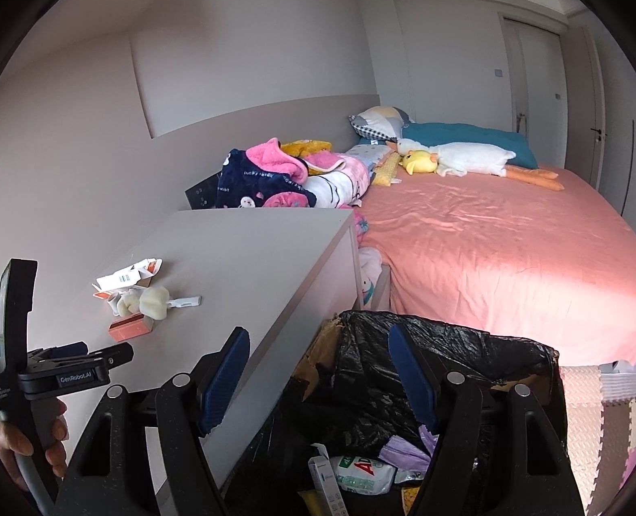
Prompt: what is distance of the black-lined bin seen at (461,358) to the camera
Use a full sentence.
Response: The distance from the camera to the black-lined bin seen at (461,358) is 10 inches.

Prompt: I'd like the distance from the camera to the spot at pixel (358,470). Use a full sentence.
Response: The spot at pixel (358,470) is at a depth of 11 inches.

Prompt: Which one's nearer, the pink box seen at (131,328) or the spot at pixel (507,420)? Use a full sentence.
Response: Of the spot at pixel (507,420) and the pink box seen at (131,328), the one nearer the lens is the spot at pixel (507,420).

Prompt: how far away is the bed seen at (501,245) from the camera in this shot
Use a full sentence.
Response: The bed seen at (501,245) appears at a camera distance of 26 inches.

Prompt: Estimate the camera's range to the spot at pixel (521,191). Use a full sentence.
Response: The spot at pixel (521,191) lies at roughly 37 inches from the camera.

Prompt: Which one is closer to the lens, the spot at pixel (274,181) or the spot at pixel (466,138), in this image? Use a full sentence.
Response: Between the spot at pixel (274,181) and the spot at pixel (466,138), the one more in the foreground is the spot at pixel (274,181).

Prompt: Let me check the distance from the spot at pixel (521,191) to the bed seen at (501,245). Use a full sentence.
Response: The Euclidean distance from the spot at pixel (521,191) to the bed seen at (501,245) measures 24 inches.

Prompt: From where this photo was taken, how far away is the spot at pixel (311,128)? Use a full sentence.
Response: The z-distance from the camera to the spot at pixel (311,128) is 46 inches.

